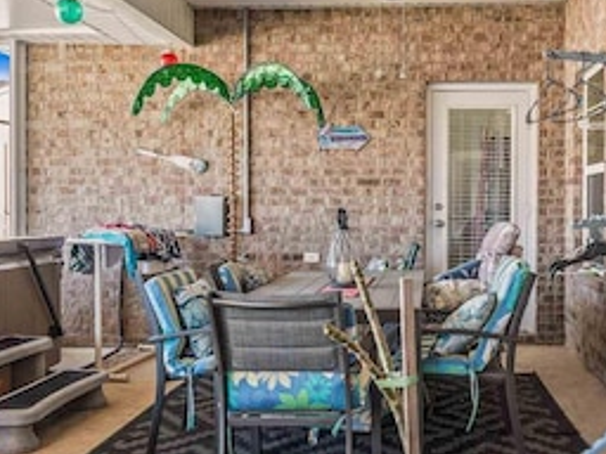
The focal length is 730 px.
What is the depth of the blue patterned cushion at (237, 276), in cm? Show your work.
Endpoints: (213, 275), (268, 279)
True size ≈ 31.1 cm
Apparent size = √((268 - 213)² + (279 - 275)²) = 55 px
Depth = focal length × true size / apparent size = 730 × 31.1 / 55 = 412.8 cm
